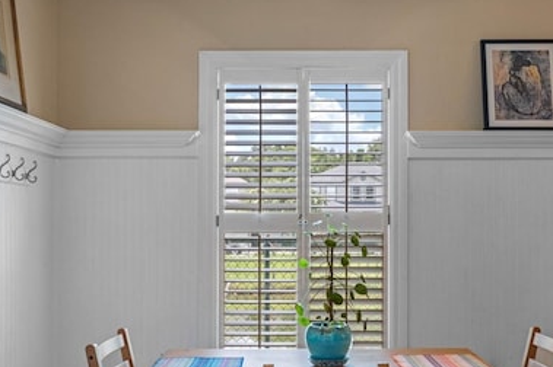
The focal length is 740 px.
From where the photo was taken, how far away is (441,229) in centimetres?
352

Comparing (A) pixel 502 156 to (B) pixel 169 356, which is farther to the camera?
(A) pixel 502 156

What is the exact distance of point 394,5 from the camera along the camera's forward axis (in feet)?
11.9

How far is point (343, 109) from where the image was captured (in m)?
3.61

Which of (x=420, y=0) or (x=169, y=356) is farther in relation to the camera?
(x=420, y=0)

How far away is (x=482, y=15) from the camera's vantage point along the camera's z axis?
11.8 ft

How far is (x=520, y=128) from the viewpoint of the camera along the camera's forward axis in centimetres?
350

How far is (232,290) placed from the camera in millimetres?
3592

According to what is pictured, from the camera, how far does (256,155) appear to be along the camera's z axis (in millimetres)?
3609

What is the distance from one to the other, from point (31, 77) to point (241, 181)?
1.05m

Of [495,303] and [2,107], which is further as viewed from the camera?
[495,303]

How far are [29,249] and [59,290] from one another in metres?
0.39

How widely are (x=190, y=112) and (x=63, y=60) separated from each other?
66 centimetres

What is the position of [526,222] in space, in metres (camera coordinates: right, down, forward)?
(1.21, 0.19, 3.50)

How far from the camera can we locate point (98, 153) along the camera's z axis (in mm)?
3606

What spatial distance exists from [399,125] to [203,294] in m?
1.25

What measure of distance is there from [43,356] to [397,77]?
212 cm

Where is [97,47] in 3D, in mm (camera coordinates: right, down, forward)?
(-865, -656, 3684)

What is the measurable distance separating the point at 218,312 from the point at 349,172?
0.93 meters

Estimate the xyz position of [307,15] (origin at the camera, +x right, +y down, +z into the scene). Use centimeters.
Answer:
(15, -81, 364)

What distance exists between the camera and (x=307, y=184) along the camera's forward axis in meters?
3.58
